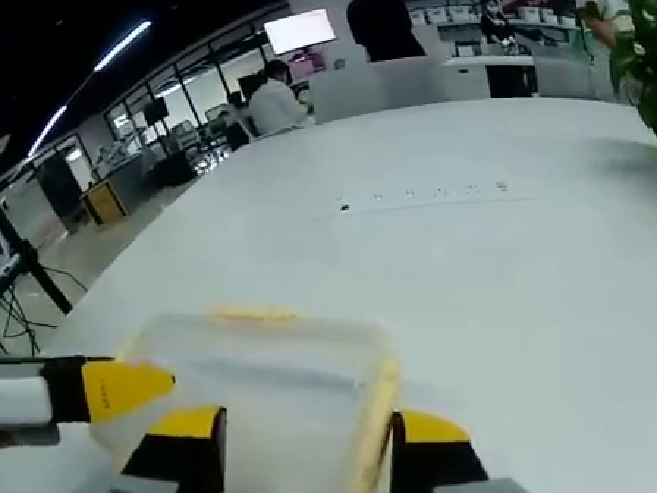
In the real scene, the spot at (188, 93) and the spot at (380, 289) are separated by 6.05 m, point to point.
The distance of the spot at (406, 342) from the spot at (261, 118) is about 2.27 m.
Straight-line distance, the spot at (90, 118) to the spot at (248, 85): 3.55 m.
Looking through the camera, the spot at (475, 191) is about 0.36 m away.
